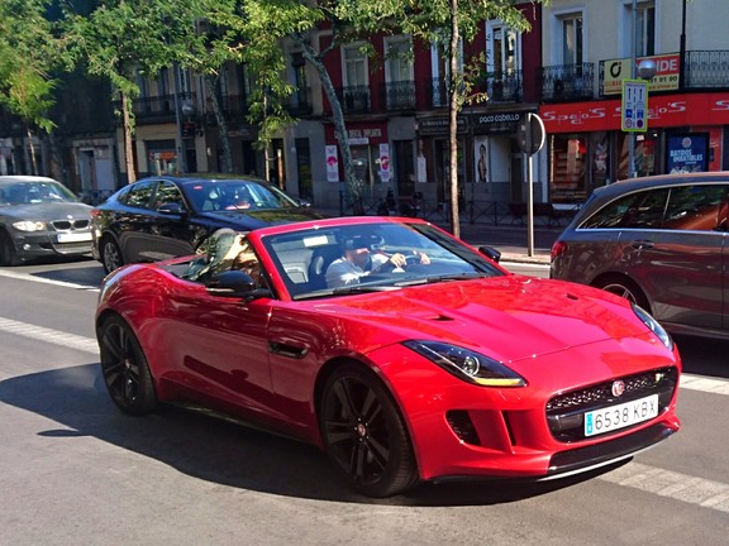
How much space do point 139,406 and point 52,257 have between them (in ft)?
42.9

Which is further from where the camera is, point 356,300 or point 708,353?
point 708,353

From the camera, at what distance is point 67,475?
16.3 feet

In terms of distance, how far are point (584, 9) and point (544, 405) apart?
26.3 metres

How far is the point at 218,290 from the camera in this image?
515 centimetres

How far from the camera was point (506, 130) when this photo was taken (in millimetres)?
30009

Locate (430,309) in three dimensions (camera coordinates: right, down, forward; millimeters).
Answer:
(359, 195, 4416)

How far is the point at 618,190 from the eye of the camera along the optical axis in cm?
797

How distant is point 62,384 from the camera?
7.18 metres

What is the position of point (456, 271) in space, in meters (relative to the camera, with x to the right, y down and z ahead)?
(0.59, -0.01, 5.27)

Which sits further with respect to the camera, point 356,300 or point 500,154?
point 500,154

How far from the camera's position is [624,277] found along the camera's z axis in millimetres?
7725

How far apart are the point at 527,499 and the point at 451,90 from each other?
13.6 metres

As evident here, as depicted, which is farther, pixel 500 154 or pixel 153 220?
pixel 500 154

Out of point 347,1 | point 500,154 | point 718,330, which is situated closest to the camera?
point 718,330

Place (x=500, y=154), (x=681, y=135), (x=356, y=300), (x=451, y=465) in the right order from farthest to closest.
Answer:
(x=500, y=154), (x=681, y=135), (x=356, y=300), (x=451, y=465)

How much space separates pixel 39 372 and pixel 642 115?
13315mm

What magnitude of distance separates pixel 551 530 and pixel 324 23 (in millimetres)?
34326

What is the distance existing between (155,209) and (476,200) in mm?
20392

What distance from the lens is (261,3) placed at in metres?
22.5

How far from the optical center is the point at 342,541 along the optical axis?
3864mm

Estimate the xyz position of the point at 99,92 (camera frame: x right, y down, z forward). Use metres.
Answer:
(-16.34, -11.12, 50.79)

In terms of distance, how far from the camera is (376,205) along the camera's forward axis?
31.4 m
